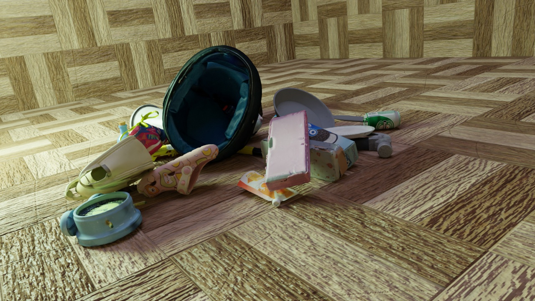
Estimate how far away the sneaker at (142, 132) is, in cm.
102.3
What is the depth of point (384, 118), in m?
1.109
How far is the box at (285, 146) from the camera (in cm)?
82.0
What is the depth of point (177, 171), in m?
0.804
